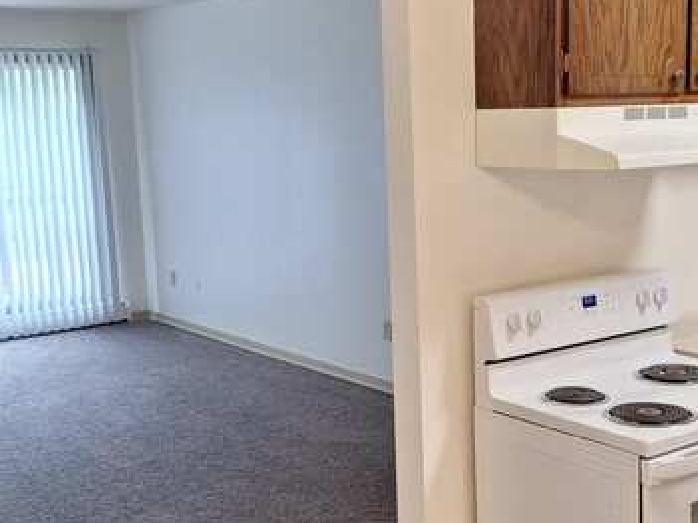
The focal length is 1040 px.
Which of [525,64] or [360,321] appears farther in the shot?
[360,321]

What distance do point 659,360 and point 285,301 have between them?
3.99 m

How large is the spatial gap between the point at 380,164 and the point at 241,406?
5.05ft

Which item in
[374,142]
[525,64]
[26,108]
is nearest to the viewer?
[525,64]

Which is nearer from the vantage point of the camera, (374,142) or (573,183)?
(573,183)

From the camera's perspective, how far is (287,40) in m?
6.34

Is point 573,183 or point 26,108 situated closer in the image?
point 573,183

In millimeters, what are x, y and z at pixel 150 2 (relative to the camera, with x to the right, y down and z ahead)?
(-1352, -1763, 7246)

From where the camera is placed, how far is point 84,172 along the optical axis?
787cm

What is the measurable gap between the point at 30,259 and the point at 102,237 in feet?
1.86

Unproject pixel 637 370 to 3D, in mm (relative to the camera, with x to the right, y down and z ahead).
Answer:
(791, 300, 2819)

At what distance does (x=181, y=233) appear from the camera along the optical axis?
7.81 m

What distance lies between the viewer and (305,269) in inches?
254

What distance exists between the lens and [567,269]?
289cm

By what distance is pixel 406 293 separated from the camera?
8.55 feet

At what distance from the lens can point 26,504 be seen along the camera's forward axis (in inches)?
175

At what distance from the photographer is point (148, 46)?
7897 mm

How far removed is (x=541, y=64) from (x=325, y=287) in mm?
3965

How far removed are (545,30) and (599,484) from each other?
3.43ft

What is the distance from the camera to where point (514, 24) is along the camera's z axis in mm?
2487

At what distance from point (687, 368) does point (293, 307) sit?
4.05 meters

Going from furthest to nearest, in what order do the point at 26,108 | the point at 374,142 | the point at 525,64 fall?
the point at 26,108 → the point at 374,142 → the point at 525,64

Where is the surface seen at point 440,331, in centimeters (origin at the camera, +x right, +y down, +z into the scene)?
(23, 18, 262)
